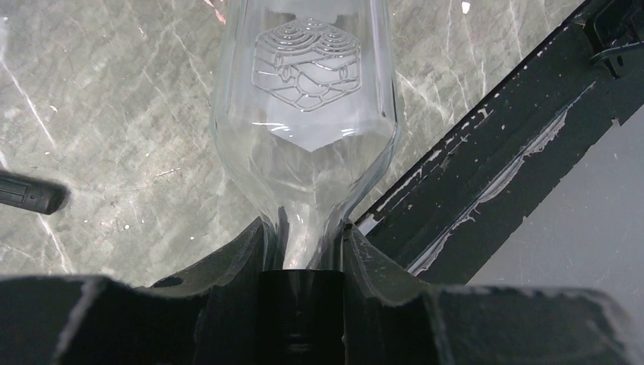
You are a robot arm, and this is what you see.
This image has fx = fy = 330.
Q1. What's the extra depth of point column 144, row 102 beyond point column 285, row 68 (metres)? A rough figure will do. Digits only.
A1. 0.11

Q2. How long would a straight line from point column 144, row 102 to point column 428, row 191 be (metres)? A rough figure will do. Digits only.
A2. 0.24

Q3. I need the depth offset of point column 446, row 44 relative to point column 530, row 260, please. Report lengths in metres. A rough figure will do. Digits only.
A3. -0.05

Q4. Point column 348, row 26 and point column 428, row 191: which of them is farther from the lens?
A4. point column 428, row 191

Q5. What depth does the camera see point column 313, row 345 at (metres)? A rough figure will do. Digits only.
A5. 0.10

